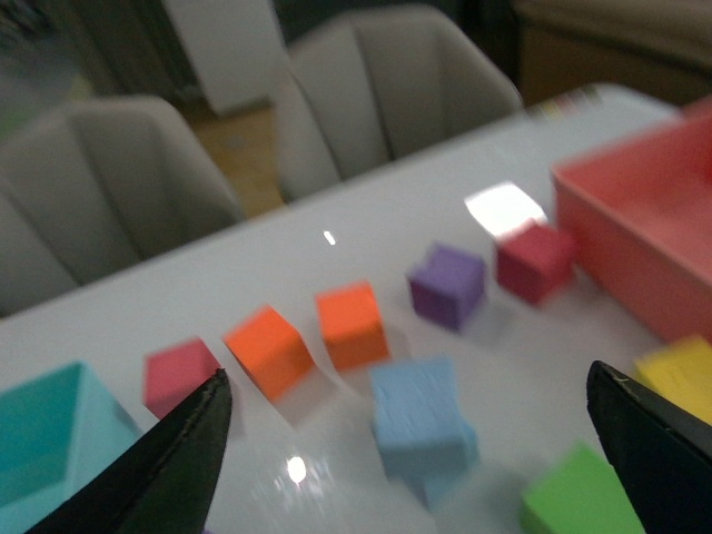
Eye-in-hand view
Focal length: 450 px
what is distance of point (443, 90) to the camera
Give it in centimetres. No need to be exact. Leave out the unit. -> 87
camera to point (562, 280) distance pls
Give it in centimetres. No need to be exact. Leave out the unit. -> 47
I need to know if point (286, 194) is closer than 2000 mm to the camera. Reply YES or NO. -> YES
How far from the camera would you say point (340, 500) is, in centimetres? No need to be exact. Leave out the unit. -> 37
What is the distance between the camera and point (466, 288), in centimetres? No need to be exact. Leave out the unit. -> 43
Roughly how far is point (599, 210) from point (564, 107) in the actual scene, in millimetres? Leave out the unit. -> 451
